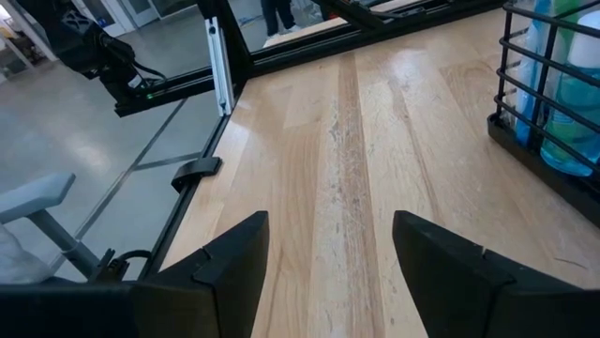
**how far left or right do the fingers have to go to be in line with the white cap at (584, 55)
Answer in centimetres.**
right 13.3

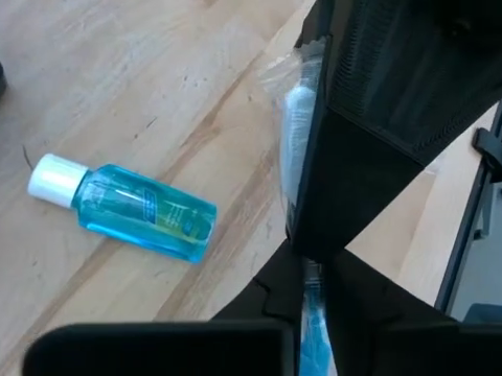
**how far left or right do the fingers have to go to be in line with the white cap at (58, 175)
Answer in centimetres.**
left 11.5

